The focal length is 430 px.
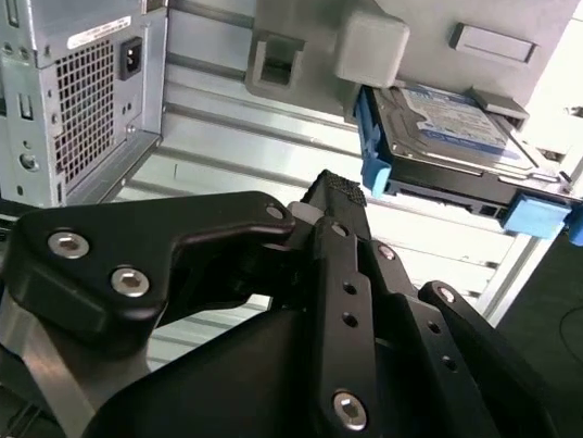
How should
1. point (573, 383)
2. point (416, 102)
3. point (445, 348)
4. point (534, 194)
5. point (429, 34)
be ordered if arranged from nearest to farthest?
1. point (445, 348)
2. point (534, 194)
3. point (416, 102)
4. point (429, 34)
5. point (573, 383)

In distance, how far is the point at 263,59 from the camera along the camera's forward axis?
29.1 centimetres

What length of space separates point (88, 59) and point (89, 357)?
22.0 centimetres

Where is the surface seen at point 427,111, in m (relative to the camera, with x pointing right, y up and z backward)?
(0.084, 0.066, -0.263)

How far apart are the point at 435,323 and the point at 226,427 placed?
57mm

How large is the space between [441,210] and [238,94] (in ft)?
0.682

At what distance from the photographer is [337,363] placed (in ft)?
0.240

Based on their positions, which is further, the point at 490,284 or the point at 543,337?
the point at 543,337

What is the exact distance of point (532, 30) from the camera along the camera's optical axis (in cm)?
29.7

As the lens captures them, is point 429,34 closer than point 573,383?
Yes

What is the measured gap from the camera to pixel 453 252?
0.416 metres

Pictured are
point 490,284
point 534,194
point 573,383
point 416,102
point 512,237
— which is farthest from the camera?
point 573,383

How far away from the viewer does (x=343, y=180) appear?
173 millimetres

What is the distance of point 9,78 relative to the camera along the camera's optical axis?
17.9cm

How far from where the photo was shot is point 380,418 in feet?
0.218

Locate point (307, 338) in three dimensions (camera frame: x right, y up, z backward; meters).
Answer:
(0.003, -0.023, -0.083)

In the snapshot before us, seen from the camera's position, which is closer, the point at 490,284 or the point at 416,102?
the point at 416,102

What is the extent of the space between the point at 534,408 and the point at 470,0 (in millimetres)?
286

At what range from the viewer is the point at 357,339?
8.2cm

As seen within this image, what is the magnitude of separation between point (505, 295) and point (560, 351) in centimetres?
149.7

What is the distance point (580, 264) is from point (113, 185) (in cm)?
155.9

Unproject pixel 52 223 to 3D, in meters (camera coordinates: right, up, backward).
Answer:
(-0.043, -0.001, -0.078)

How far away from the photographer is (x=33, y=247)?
7.1 centimetres
